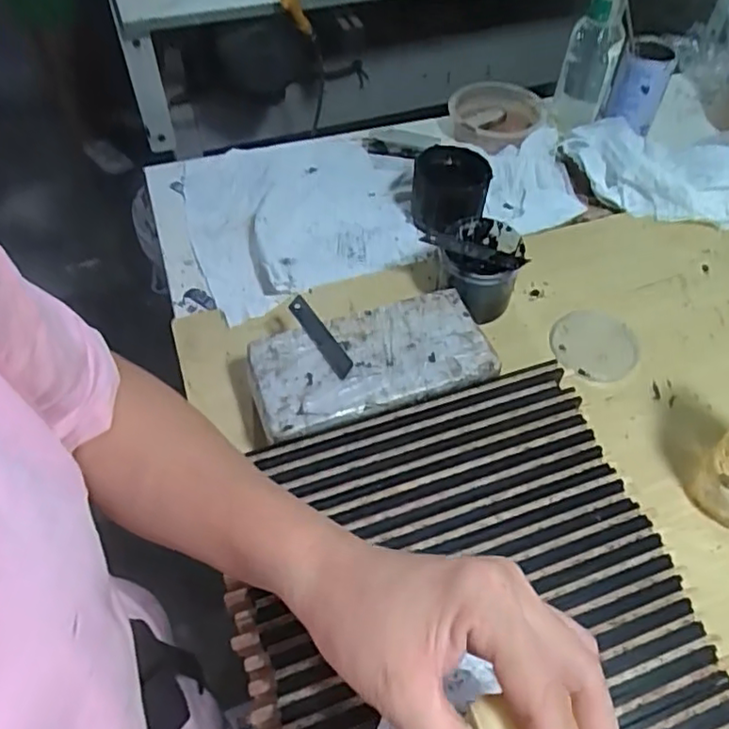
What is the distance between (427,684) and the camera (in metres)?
0.230

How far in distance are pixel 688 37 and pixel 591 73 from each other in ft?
0.899

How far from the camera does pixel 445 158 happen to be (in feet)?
2.425

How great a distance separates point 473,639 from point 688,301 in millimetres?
574

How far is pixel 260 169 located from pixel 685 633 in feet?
2.221

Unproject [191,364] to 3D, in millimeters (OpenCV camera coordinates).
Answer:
(-172, 0, 632)

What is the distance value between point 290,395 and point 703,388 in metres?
0.399

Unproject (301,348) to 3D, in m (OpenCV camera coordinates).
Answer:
(-0.054, -0.014, 0.544)

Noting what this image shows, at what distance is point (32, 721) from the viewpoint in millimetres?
222

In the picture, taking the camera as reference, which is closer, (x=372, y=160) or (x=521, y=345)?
(x=521, y=345)

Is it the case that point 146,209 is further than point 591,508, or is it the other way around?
point 146,209

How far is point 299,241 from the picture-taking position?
733 mm

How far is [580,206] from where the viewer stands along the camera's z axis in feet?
2.523

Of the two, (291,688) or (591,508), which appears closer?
(291,688)

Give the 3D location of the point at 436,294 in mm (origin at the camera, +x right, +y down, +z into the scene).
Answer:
(67, -65, 589)

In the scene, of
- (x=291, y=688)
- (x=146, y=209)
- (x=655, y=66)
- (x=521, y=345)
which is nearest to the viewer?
(x=291, y=688)

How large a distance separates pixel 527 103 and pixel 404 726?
0.870 meters

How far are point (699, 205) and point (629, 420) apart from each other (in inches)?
12.08

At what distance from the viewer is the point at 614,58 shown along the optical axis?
0.837m

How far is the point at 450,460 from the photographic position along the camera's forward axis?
1.631 ft

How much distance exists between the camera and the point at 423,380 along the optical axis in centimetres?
53.1

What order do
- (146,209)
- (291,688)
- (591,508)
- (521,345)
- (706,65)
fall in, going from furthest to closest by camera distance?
1. (146,209)
2. (706,65)
3. (521,345)
4. (591,508)
5. (291,688)

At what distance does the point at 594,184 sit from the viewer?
78.5 centimetres
